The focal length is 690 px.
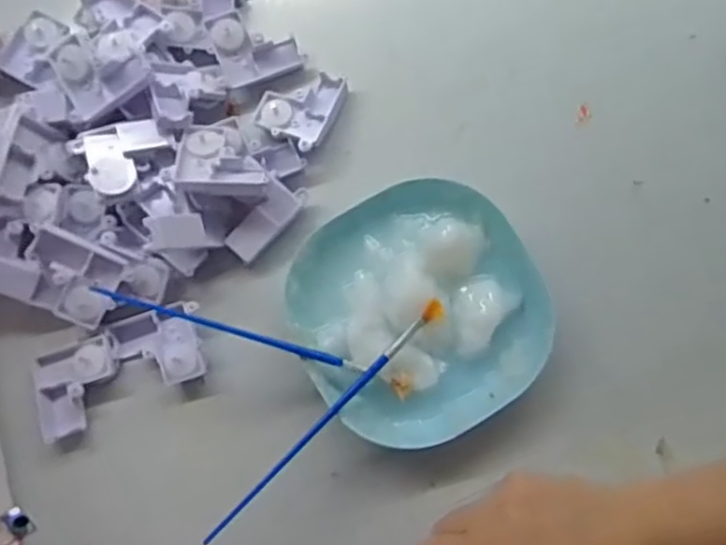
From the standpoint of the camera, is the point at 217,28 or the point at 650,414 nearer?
the point at 650,414

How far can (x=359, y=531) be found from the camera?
37.4 cm

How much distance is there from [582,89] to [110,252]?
0.933ft

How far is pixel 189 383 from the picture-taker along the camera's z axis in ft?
1.298

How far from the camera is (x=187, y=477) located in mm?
387

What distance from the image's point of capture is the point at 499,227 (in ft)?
1.243

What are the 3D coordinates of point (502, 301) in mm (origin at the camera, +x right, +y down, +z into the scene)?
(78, 16, 373)

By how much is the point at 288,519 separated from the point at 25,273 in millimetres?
191

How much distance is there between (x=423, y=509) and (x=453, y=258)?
13.8cm

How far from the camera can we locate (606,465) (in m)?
0.369

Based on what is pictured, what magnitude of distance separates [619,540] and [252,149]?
0.286m

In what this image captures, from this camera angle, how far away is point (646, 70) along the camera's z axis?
1.318 feet

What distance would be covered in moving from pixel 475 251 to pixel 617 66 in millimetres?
145

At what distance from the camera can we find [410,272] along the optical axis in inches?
14.94

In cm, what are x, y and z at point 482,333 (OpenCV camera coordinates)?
(6.7, 3.4, 37.4)

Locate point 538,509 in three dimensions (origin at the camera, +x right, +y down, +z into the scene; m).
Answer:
(0.088, 0.118, 0.330)

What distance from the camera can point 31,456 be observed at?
0.394 m

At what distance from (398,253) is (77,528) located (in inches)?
8.83

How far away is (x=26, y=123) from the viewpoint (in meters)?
0.395
